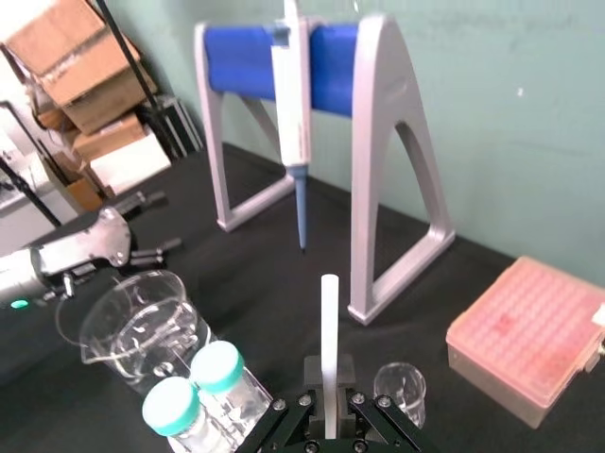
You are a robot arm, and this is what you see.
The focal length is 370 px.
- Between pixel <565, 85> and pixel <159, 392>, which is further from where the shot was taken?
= pixel <565, 85>
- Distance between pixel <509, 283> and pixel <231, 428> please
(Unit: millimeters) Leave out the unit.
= 264
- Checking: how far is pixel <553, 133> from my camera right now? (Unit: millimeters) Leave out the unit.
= 568
